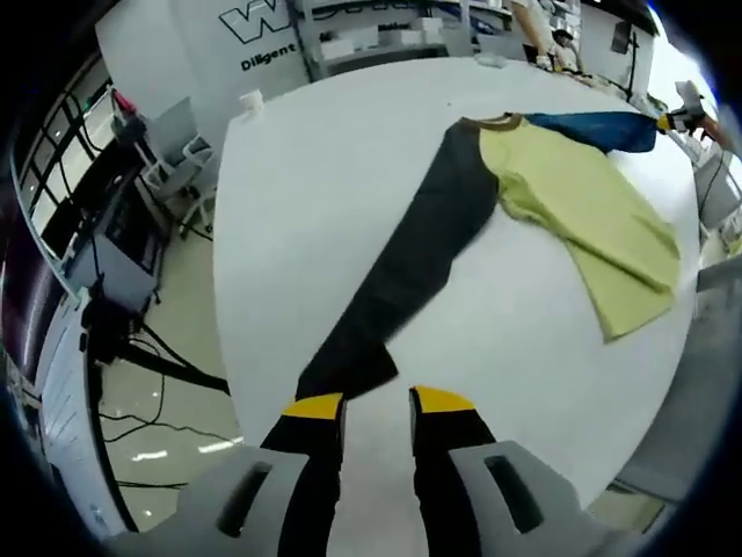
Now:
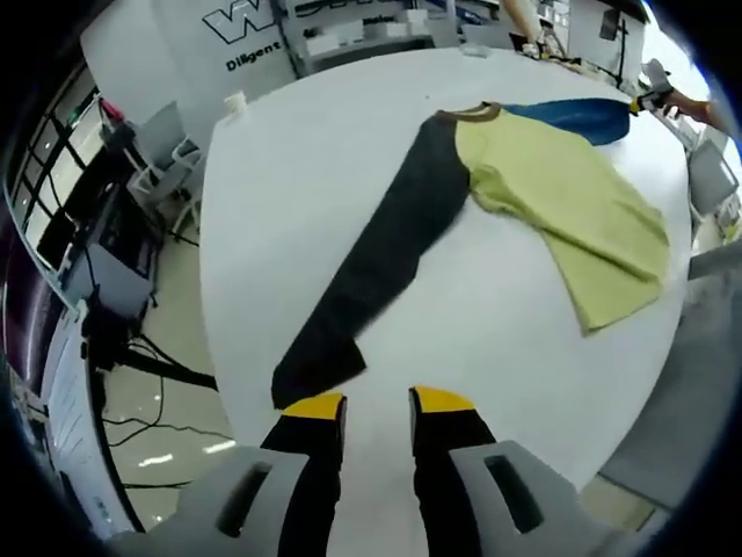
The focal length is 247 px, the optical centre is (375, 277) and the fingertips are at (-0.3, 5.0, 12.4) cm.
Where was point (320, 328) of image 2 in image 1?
[350, 333]
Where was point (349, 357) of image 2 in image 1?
[381, 363]
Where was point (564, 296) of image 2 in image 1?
[587, 305]
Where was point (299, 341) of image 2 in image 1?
[328, 345]
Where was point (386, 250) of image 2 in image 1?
[417, 253]
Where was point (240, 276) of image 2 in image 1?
[258, 274]
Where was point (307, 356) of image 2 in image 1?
[336, 361]
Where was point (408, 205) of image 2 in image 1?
[436, 210]
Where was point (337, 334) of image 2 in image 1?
[368, 339]
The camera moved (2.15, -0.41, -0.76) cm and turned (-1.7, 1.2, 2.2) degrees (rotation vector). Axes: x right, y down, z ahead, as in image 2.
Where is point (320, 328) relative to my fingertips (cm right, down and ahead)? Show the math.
Match in image 1: (350, 333)
Lens distortion: small
With the camera's turn undone = (350, 333) rotated by (1.7, -1.2, -2.2) degrees = (347, 326)
Parallax in x = 347 - 320 = 27 px
Pixels from centre = 347 - 375 = -28 px
Depth = (focal length · move right - pixels from centre · move ahead) / parallax = (247 · 2.15 - (-28) · (-0.76)) / 27 = (531.05 - 21.28) / 27 = 509.77 / 27 = 18.9 cm
Right of the camera ≈ -4.3 cm
Down from the camera ≈ 4.1 cm
Offset = (right, down, depth) - fingertips = (-4.3, 4.1, 18.9) - (-0.3, 5.0, 12.4) = (-4.0, -0.9, 6.5) cm
Between the fingers? no
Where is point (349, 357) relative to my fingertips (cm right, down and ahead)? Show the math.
Match in image 1: (381, 363)
Lens distortion: small
With the camera's turn undone = (381, 363) rotated by (1.7, -1.2, -2.2) degrees = (379, 355)
Parallax in x = 379 - 349 = 30 px
Pixels from centre = 379 - 375 = 4 px
Depth = (focal length · move right - pixels from centre · move ahead) / parallax = (247 · 2.15 - 4 · (-0.76)) / 30 = (531.05 - (-3.04)) / 30 = 534.09 / 30 = 17.8 cm
Right of the camera ≈ -1.9 cm
Down from the camera ≈ 6.0 cm
Offset = (right, down, depth) - fingertips = (-1.9, 6.0, 17.8) - (-0.3, 5.0, 12.4) = (-1.6, 1.0, 5.4) cm
Between the fingers? no
